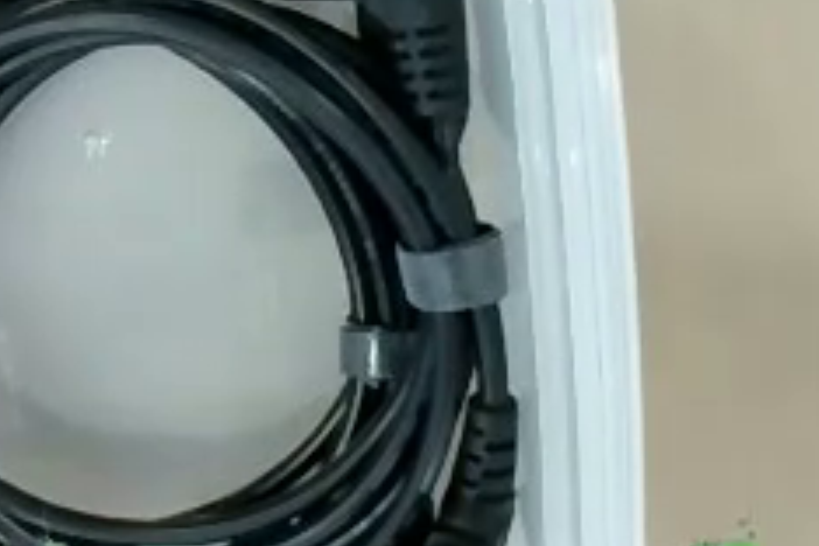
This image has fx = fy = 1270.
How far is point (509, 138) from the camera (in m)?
0.30
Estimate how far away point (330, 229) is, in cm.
30.0
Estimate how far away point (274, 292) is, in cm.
30.5
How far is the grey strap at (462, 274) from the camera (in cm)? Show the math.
Actual size: about 2.1 cm
Edges: (402, 287), (505, 266)
Apparent size = sqrt((505 - 402)^2 + (287 - 266)^2) = 105 px
Distance = focal length * actual size / apparent size = 1270 * 2.1 / 105 = 25.4 cm
